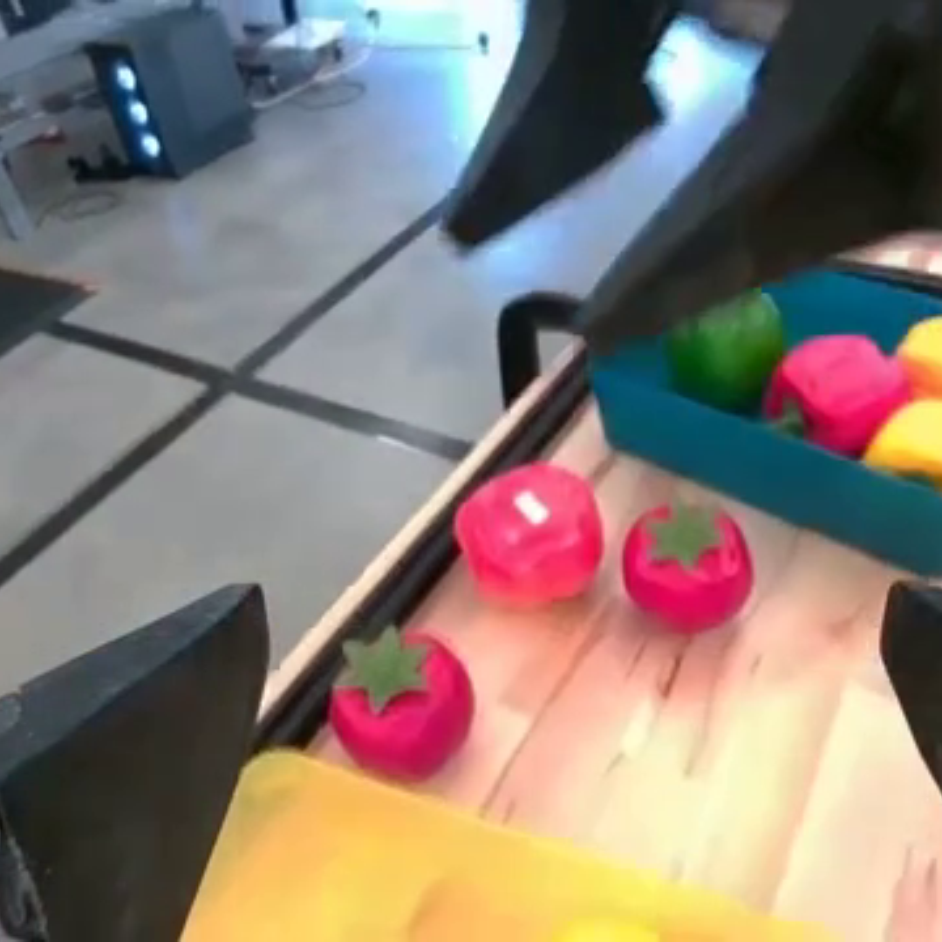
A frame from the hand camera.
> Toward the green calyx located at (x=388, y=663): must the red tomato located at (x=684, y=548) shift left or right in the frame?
left
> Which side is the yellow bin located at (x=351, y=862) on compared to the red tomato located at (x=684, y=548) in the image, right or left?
left
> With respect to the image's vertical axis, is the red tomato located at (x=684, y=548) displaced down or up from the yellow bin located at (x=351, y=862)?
up
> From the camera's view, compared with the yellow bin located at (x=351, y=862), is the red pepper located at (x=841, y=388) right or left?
right
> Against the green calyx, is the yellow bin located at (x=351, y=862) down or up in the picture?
down
